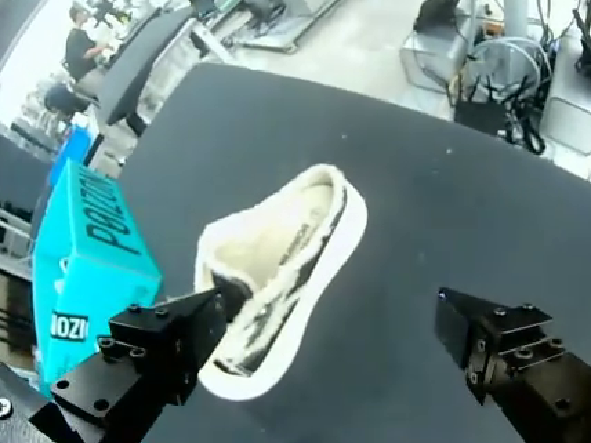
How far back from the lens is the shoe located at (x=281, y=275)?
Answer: 8.2 inches
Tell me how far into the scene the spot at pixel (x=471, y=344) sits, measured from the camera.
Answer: 2.8 inches
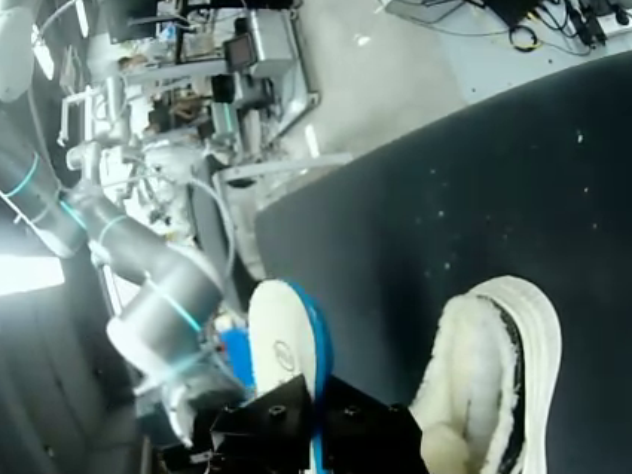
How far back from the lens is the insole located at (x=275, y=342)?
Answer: 4.8 inches
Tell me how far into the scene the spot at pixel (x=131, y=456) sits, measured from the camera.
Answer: 115.4 inches
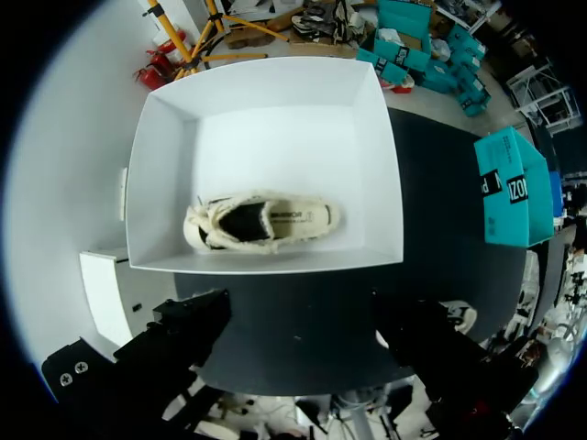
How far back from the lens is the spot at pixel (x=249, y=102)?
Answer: 12.3 inches
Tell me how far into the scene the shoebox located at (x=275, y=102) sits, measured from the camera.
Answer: 12.7 inches
